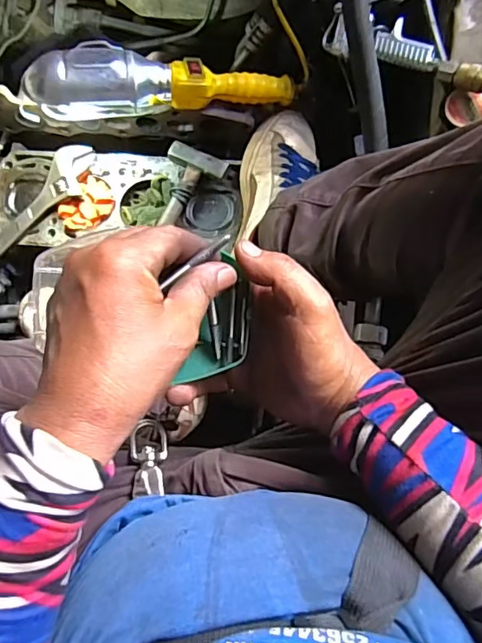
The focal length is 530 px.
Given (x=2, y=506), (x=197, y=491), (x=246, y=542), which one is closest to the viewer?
(x=2, y=506)

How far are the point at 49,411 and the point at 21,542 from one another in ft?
0.185

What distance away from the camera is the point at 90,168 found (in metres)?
0.701

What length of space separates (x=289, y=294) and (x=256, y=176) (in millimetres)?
360

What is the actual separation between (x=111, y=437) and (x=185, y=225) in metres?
0.471

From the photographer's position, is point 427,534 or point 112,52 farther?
point 112,52

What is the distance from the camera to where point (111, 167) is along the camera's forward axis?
703 mm

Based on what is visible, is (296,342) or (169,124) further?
(169,124)

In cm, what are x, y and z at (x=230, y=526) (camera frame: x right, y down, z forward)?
(-0.6, 11.0, 29.6)

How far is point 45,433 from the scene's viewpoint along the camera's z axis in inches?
9.48

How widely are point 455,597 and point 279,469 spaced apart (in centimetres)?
11.7

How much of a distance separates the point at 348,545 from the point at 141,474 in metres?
0.160

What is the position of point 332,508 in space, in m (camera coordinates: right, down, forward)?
(0.051, 0.104, 0.307)

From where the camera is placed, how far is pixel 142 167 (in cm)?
69.9

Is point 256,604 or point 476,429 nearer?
point 256,604

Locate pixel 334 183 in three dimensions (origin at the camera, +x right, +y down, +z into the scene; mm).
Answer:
(89, -132, 501)

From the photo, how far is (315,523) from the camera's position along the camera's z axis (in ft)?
0.959

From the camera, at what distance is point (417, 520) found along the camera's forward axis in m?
0.294

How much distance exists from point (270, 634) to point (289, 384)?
0.138 meters

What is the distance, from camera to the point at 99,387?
0.803 ft

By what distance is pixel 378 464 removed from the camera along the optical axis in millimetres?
310

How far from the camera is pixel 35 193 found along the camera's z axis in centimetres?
72.2

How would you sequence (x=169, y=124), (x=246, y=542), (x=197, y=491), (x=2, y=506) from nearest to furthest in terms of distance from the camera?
1. (x=2, y=506)
2. (x=246, y=542)
3. (x=197, y=491)
4. (x=169, y=124)
